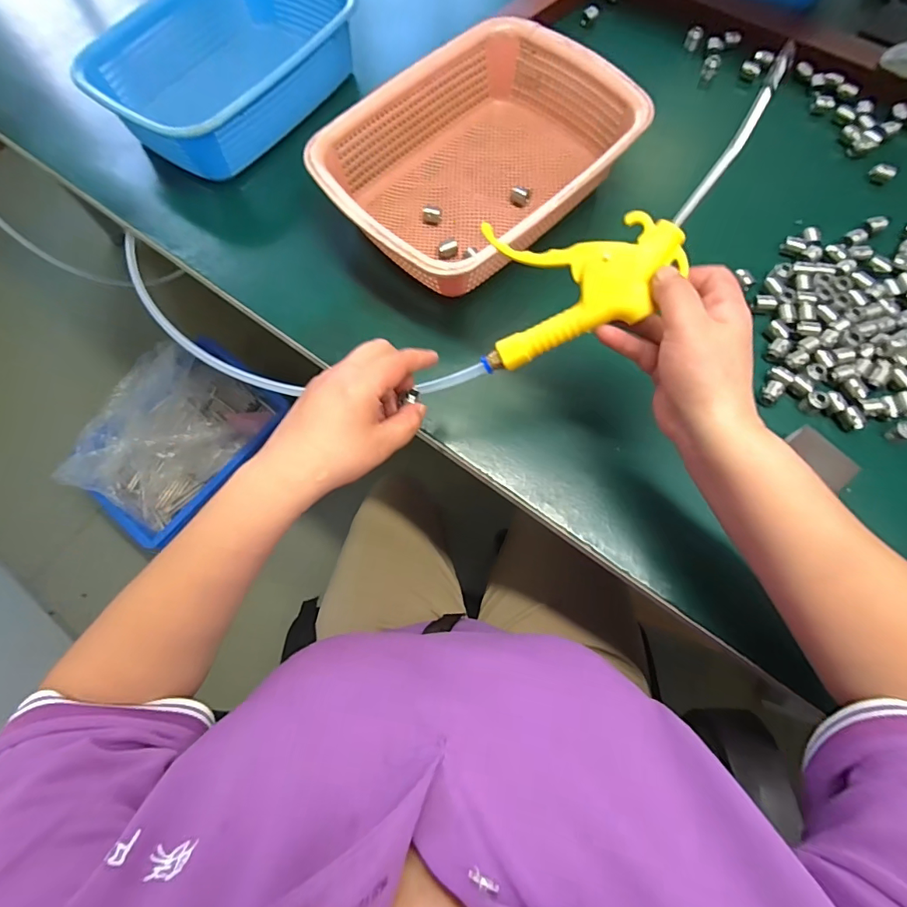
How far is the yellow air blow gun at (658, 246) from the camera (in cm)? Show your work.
Opposite edges: (791, 43), (489, 369)
Physical span ~ 29.2 cm
Span in pixels = sqrt((791 - 489)**2 + (369 - 43)**2) = 444 px
Focal length ~ 460 px
Distance from the camera = focal length * physical span / span in pixels = 460 * 29.2 / 444 = 30.3 cm
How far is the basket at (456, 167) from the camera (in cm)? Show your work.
Opposite edges: (365, 236), (597, 53)
Physical span ~ 29.5 cm
Span in pixels = sqrt((597 - 365)**2 + (236 - 53)**2) = 295 px
Distance from the camera = focal length * physical span / span in pixels = 460 * 29.5 / 295 = 46.0 cm
